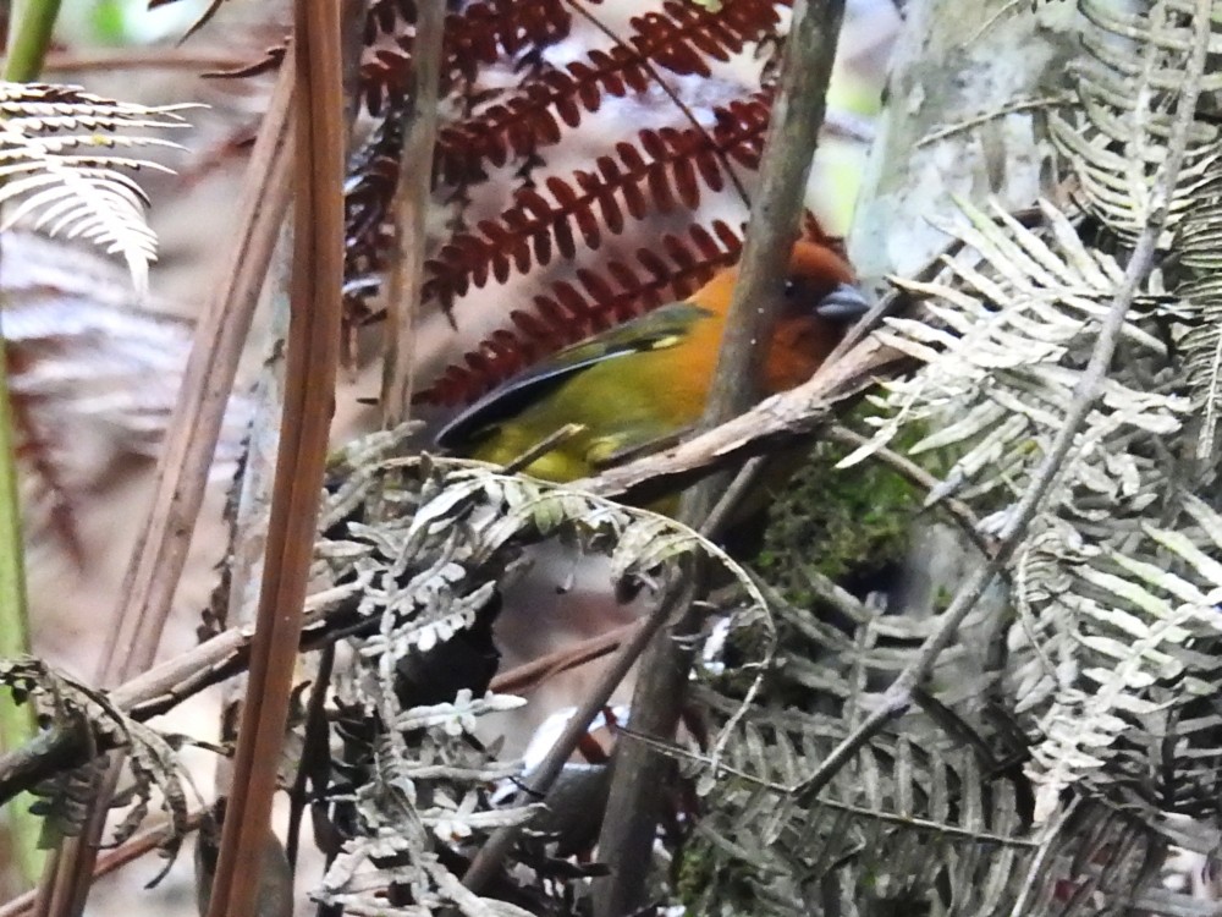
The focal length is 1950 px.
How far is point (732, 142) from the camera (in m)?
0.74
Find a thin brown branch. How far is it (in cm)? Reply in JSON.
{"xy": [574, 735], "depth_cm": 55.2}
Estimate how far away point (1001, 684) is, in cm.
52.2
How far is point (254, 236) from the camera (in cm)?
59.0
